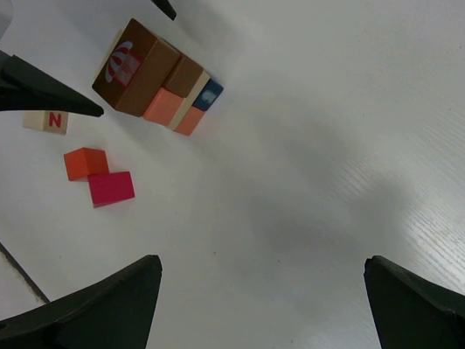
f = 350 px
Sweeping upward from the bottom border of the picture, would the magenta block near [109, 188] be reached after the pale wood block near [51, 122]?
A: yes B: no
B: no
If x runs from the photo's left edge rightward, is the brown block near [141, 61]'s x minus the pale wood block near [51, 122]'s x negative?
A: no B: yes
A: no
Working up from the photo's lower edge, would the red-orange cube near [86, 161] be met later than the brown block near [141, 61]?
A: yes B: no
B: no
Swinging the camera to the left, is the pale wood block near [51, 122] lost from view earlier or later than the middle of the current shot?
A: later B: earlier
A: later
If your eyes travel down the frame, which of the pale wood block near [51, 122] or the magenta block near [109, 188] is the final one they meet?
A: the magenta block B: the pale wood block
A: the magenta block
